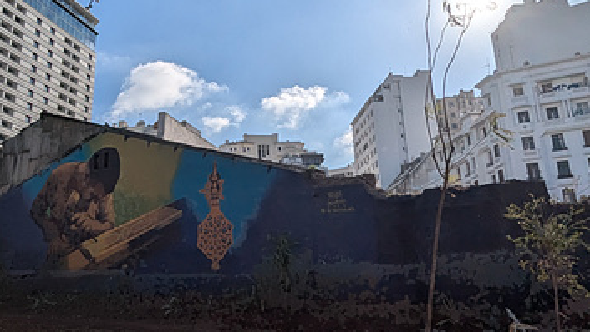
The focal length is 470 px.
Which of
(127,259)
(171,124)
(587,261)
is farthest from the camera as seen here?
(171,124)

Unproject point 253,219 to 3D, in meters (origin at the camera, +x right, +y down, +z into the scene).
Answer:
(-1.59, 1.85, 16.68)

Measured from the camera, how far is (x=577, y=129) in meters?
47.5

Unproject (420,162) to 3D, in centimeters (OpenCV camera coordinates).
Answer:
(1425, -63, 5837)

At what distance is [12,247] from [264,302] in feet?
36.9

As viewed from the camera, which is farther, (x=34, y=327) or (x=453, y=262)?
(x=453, y=262)

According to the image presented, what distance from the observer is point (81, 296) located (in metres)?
16.8

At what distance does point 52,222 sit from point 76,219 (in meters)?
1.15

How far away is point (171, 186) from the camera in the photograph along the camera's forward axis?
17.3 metres

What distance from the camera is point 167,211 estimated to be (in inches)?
677

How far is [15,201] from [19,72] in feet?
185

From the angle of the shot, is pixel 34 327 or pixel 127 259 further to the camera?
pixel 127 259

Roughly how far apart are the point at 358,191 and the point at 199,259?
6051 mm

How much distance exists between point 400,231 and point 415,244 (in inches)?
23.1

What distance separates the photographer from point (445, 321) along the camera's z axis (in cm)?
1297

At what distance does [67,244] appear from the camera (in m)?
17.7

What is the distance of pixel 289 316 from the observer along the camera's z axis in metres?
14.2

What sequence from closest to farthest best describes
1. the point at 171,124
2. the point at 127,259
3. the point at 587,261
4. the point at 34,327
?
the point at 34,327 → the point at 587,261 → the point at 127,259 → the point at 171,124

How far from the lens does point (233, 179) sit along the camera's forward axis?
17.1 metres

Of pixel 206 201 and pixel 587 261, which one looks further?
pixel 206 201

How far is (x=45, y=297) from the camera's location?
660 inches

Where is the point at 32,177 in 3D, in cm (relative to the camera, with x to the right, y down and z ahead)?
(-1142, 54, 1887)

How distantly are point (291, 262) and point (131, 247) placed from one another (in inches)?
239
